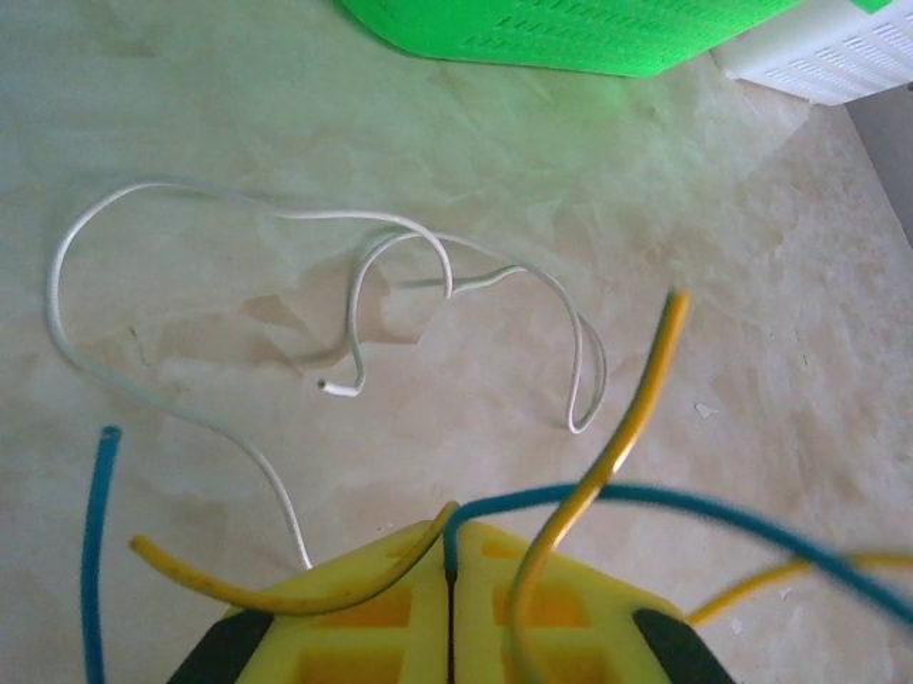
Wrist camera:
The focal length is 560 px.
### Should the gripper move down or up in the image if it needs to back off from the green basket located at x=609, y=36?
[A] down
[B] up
[A]

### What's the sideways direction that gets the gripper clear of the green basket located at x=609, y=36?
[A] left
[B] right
[A]

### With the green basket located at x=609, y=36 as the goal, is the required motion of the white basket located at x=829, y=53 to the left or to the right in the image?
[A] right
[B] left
[B]

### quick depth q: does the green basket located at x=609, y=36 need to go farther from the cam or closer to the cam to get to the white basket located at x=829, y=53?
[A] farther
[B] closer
[A]

